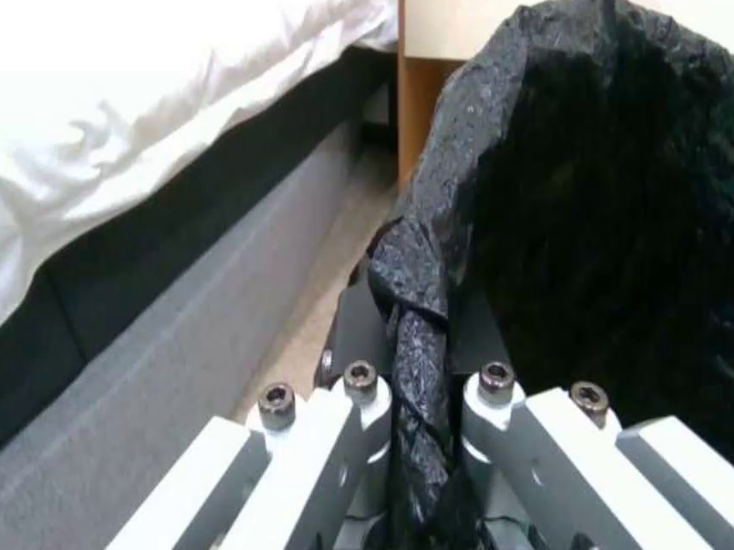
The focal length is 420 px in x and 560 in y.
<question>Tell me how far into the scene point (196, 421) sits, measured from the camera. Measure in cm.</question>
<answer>54.6 cm.</answer>
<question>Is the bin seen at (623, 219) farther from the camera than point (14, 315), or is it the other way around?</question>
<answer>Point (14, 315).</answer>
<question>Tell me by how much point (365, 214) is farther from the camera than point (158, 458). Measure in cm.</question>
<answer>51.5 cm.</answer>
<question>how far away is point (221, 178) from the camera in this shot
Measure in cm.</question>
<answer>54.8 cm.</answer>
